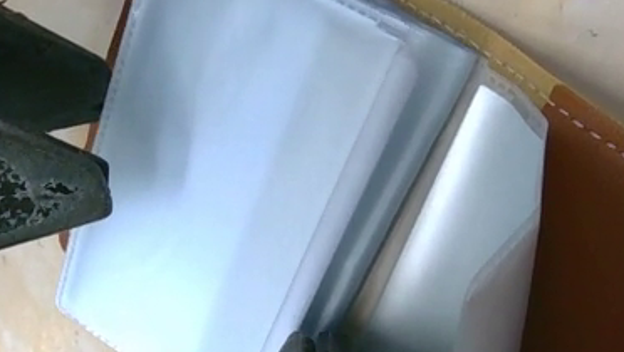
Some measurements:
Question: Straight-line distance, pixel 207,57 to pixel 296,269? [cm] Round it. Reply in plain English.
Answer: A string stretched from pixel 207,57 to pixel 296,269 would measure 4 centimeters.

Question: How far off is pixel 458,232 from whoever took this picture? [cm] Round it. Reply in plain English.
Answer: Seen from the camera, pixel 458,232 lies at a depth of 12 centimeters.

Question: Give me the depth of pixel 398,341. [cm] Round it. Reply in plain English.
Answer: Measured from the camera, pixel 398,341 is 13 centimeters away.

